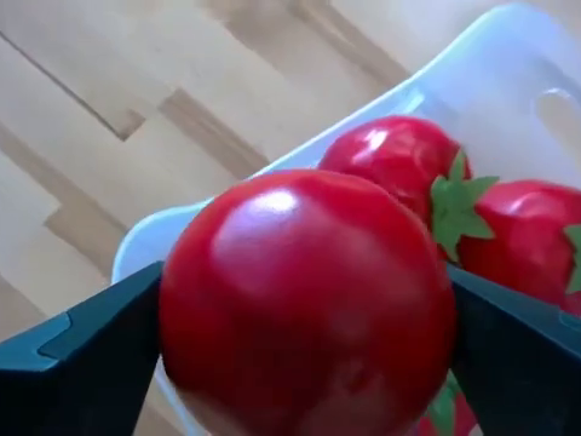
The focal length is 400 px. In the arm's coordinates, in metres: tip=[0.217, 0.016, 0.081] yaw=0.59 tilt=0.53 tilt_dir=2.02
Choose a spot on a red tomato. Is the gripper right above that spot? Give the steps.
Red tomato: pixel (306, 302)
Going straight down, the gripper lands at: (307, 285)
Gap right in the image ≈ -0.007 m
Gap up in the image ≈ -0.003 m
Image right, in the arm's axes = (cos(yaw), sin(yaw)) = (cos(0.59), sin(0.59)) = (0.831, 0.556)
Image up, in the arm's axes = (-sin(yaw), cos(yaw)) = (-0.556, 0.831)
Move = gap right × image right + gap up × image up = -0.007 × (0.831, 0.556) + (-0.003) × (-0.556, 0.831) = (-0.004, -0.006) m
Goal = tip + move = (0.217, 0.016) + (-0.004, -0.006) = (0.213, 0.010) m
Length of the move = √((-0.004)² + (-0.006)²) = 0.007 m
Lined up (within 0.02 m)? 0.007 < 0.02, so yes
